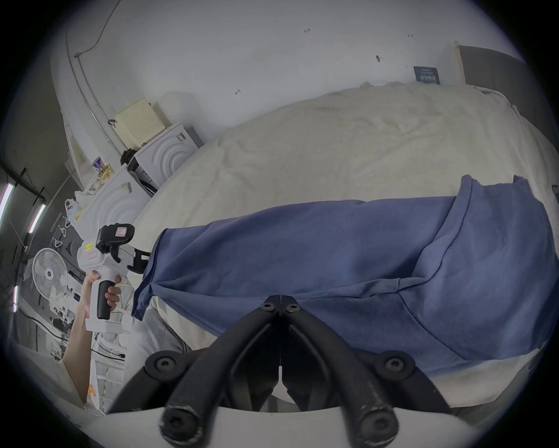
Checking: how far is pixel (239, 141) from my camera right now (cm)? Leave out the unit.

59.4

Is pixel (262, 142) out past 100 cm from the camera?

Nope.

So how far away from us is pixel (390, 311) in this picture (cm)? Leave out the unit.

9.7

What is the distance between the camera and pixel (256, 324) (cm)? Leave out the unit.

6.9

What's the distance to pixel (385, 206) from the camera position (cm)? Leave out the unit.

13.4

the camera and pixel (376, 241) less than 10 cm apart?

Nope.

